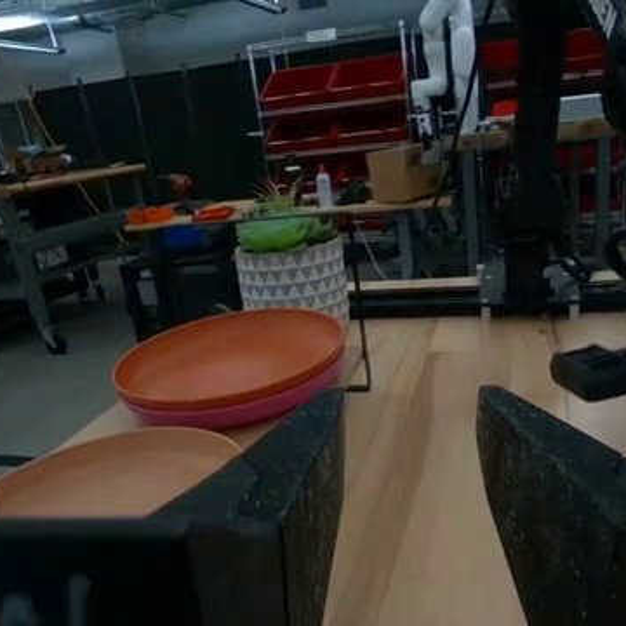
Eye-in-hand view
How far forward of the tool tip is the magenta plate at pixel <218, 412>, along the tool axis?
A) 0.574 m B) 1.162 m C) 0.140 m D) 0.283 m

D) 0.283 m

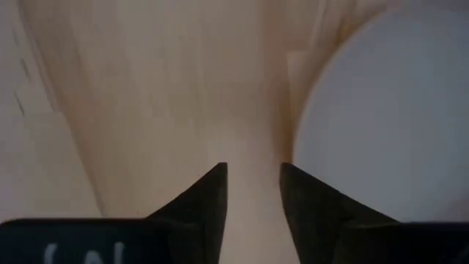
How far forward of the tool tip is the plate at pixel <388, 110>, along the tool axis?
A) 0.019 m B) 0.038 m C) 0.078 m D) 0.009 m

C) 0.078 m

